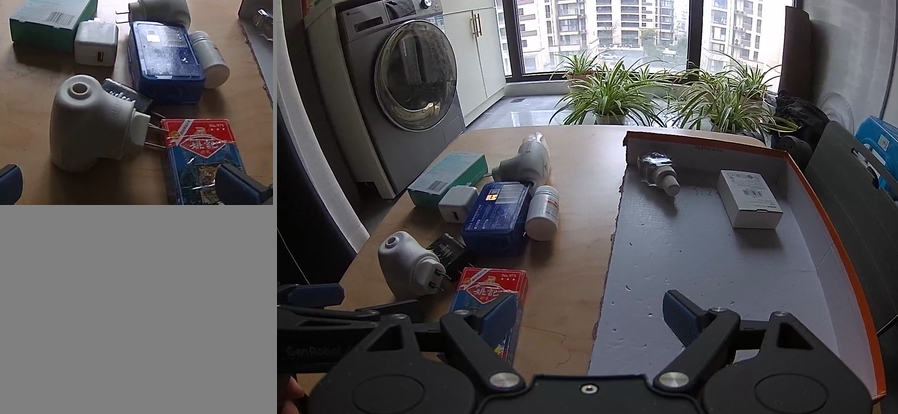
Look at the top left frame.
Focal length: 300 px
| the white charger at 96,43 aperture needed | 4 cm |
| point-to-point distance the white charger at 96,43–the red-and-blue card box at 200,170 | 14 cm |
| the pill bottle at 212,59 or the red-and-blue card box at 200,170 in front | the red-and-blue card box |
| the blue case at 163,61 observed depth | 25 cm |
